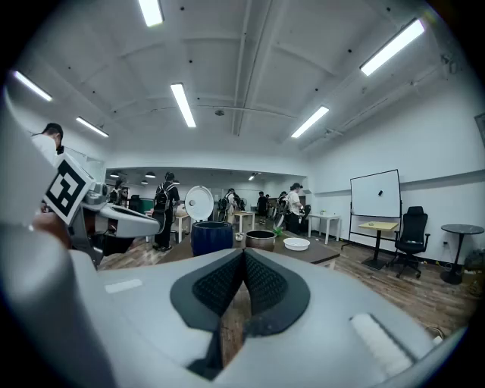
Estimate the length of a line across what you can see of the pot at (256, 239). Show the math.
Actual span: about 18.5 cm
Edge pixels: (246, 238), (274, 241)
Span in the image = sqrt((274 - 246)^2 + (241 - 238)^2) = 28 px
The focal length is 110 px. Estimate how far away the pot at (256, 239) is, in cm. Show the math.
Depth = focal length * actual span / span in the image = 110 * 18.5 / 28 = 72.7 cm
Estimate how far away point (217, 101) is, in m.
2.398
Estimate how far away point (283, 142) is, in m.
3.667
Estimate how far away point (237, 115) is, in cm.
274.1
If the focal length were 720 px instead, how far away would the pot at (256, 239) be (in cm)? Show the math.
Depth = focal length * actual span / span in the image = 720 * 18.5 / 28 = 475.7 cm
